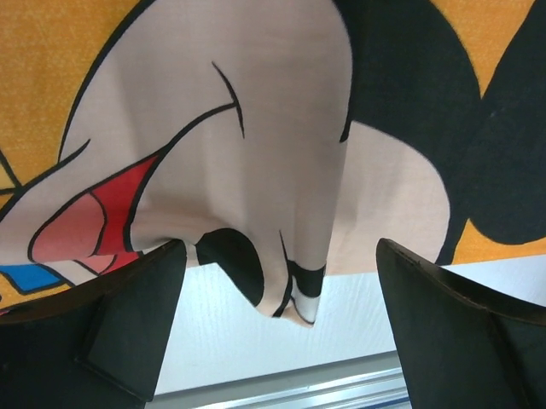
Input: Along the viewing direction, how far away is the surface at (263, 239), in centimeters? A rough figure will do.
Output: about 15 centimeters
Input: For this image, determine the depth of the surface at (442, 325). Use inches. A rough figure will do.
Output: about 3 inches
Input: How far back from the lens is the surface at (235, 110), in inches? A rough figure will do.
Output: about 5 inches
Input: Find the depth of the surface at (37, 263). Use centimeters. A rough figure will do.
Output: about 13 centimeters
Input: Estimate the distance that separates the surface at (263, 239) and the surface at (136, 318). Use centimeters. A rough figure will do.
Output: about 6 centimeters
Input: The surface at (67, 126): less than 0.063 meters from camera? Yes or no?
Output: no
